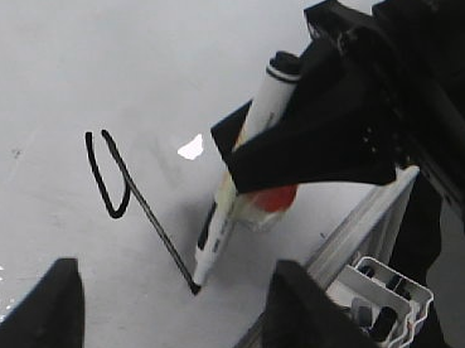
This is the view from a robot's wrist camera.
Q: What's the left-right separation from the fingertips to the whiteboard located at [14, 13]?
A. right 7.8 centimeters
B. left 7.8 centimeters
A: B
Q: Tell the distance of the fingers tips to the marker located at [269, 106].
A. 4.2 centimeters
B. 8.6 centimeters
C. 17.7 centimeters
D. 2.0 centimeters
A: C
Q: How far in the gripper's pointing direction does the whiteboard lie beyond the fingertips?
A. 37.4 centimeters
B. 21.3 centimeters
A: B
